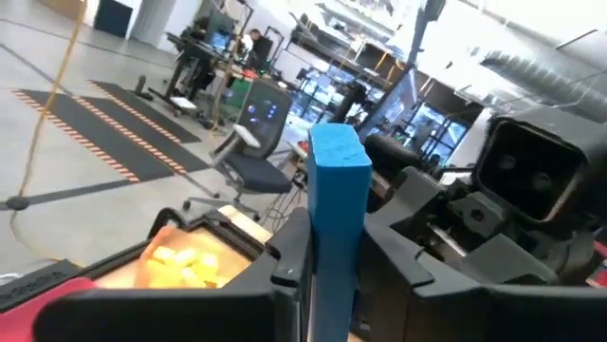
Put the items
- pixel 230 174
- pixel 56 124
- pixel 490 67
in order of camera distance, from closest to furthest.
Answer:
pixel 230 174, pixel 56 124, pixel 490 67

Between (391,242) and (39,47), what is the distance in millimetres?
4973

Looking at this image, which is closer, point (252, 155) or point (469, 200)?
point (469, 200)

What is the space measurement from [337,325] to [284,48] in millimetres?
5404

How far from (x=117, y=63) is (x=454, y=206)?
18.295ft

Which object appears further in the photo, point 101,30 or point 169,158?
point 101,30

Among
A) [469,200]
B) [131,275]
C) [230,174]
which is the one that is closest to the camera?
[469,200]

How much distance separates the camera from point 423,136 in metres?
4.832

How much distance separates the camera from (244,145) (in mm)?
2308

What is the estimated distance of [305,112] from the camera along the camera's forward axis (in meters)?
4.966

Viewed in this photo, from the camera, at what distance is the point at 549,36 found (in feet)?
11.055

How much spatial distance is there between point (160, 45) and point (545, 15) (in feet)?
18.645

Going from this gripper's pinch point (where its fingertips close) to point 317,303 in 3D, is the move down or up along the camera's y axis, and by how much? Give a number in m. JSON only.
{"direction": "down", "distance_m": 0.024}

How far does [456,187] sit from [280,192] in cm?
217.7

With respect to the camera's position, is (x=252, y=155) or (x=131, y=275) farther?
(x=252, y=155)

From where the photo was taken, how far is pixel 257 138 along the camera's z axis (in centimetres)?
244.5

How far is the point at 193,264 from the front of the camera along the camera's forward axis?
595mm

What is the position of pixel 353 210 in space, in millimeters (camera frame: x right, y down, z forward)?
(13, 10, 86)

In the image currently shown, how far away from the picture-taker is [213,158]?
224.2 centimetres

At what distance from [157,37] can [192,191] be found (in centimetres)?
426.0

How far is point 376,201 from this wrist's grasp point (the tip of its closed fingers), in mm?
106

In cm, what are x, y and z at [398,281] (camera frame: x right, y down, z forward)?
(1.9, 2.2, 6.4)

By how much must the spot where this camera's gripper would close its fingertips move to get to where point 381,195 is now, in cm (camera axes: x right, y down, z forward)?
(3.9, -0.5, 9.2)

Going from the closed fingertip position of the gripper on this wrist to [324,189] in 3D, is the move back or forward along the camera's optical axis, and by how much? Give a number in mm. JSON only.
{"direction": "back", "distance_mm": 26}

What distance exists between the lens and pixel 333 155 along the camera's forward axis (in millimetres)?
85

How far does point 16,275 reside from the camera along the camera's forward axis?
1.282 metres

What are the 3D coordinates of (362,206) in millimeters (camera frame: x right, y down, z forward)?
(16, 9, 86)
